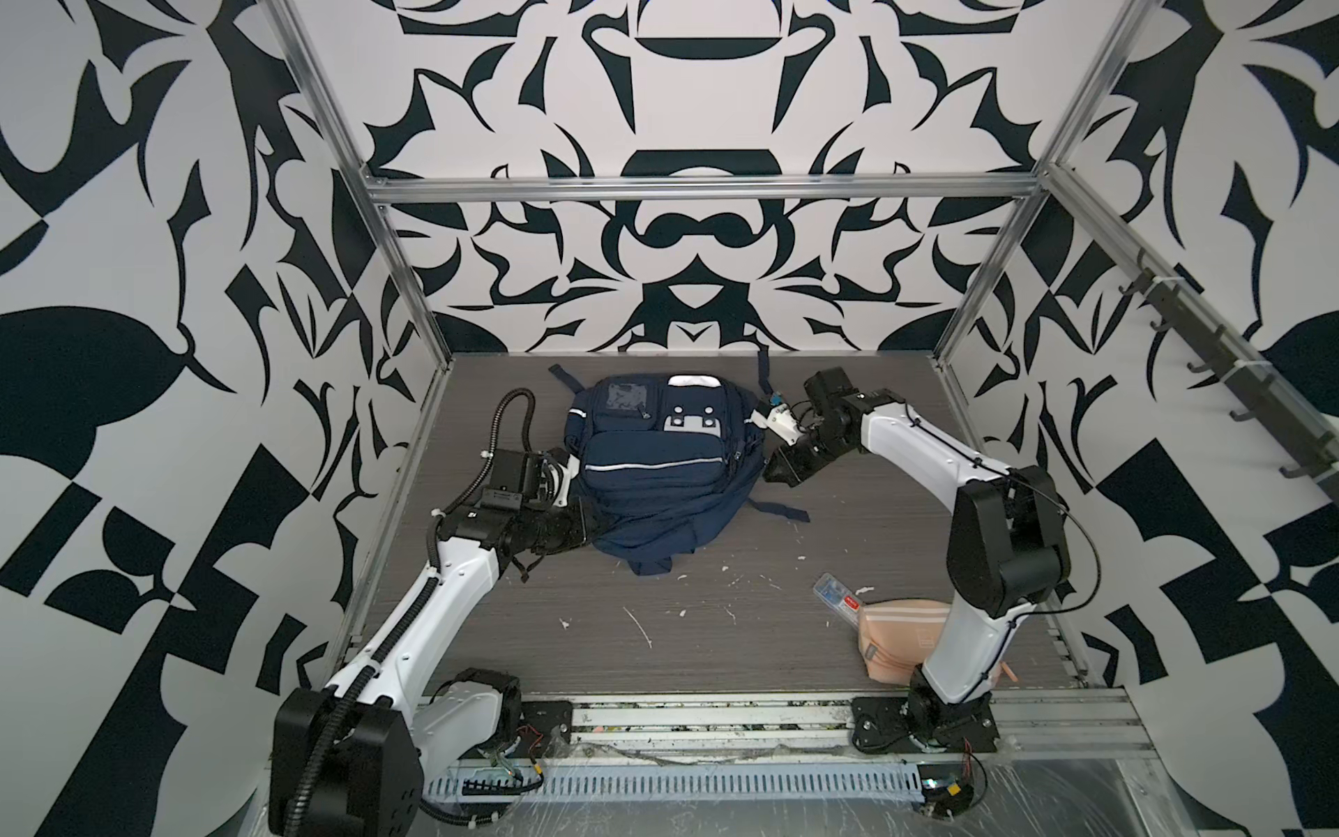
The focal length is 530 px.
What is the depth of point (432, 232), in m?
1.044
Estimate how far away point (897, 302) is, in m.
1.194
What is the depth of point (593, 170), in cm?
95.2
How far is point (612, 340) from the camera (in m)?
1.258
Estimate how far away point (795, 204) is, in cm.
101.1
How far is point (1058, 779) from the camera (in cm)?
71.6
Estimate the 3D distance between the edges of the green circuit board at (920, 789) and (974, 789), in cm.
6.9
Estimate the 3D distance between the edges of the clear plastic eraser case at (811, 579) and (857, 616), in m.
0.089
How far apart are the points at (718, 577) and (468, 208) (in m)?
0.828
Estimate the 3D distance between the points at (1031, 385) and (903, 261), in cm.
34.5
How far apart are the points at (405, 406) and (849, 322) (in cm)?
101.8
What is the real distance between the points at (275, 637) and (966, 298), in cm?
139.5
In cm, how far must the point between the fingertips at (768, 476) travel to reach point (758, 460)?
4.2
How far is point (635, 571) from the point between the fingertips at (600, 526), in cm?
9.0
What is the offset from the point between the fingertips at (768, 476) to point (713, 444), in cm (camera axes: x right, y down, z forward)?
-9.3, -5.3, 3.1
